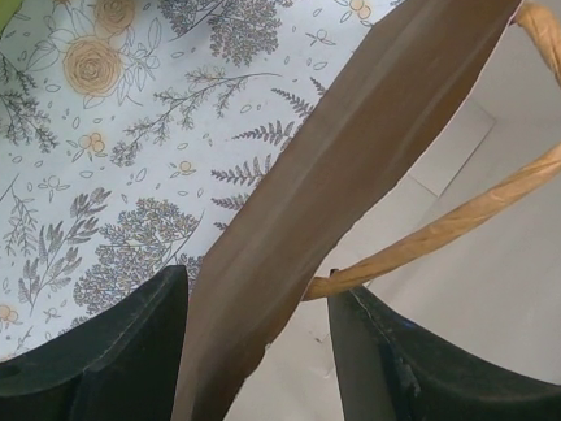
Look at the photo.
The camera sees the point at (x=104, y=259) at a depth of three hundred sixty-nine millimetres.
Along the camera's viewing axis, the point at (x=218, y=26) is three hundred forty-nine millimetres out.
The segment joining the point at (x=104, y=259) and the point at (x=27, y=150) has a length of ninety-four millimetres.
